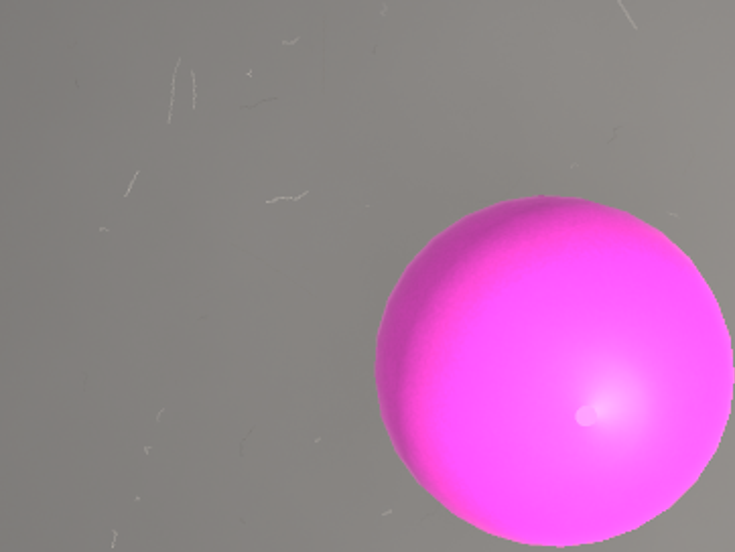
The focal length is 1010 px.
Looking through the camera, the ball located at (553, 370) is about 16.5 centimeters away.
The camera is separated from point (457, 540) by 23.8 centimeters.
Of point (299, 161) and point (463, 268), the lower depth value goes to point (463, 268).
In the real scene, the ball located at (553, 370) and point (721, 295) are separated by 8.3 centimeters, point to point.
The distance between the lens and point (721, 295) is 23.1 centimeters.
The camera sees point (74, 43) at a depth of 22.1 centimeters.
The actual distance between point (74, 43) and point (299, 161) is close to 5.6 centimeters.
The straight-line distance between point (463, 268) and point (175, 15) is 9.2 centimeters.
